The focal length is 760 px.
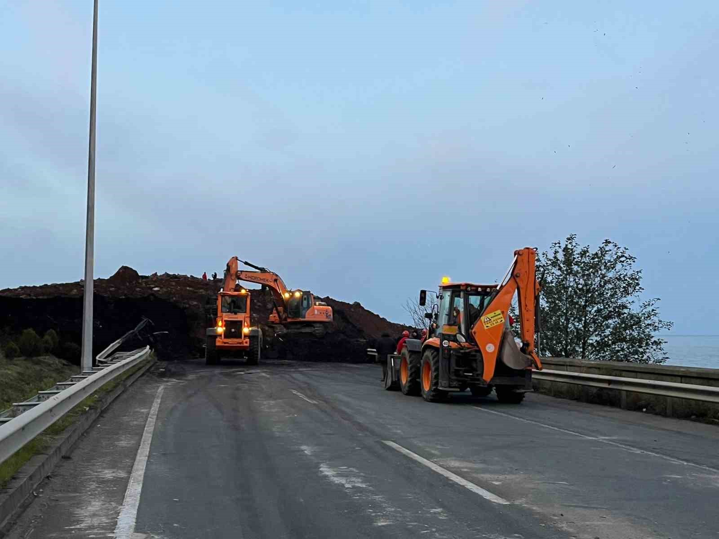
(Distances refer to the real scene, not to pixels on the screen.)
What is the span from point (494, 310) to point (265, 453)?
876 cm

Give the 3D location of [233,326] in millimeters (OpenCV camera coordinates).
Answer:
(-6033, 2711, 36375)

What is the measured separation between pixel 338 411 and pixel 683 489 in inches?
331

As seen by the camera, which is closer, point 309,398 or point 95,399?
point 95,399

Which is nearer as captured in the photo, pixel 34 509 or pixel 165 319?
pixel 34 509

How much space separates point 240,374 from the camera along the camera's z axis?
28.9 meters

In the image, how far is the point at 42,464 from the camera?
27.7ft

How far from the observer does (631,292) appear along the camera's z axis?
28.1 meters

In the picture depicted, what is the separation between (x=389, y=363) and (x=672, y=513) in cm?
1487

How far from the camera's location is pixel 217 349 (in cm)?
3612

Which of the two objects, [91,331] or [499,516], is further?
[91,331]

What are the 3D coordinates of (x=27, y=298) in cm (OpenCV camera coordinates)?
(-2108, 181, 4844)

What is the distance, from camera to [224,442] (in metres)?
11.3

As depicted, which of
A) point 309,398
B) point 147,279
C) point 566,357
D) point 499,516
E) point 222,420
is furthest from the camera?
point 147,279

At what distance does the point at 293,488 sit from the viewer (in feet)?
26.5

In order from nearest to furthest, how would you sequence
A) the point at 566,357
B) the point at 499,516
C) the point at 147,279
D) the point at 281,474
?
1. the point at 499,516
2. the point at 281,474
3. the point at 566,357
4. the point at 147,279

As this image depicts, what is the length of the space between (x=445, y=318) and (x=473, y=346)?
45.8 inches

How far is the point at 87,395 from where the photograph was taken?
576 inches

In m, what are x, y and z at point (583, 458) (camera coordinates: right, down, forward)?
(3.03, 2.55, 10.30)

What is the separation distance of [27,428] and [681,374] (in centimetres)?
1303

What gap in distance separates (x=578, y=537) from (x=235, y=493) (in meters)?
3.43

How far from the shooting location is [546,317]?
29.4 metres

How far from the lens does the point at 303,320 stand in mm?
40688
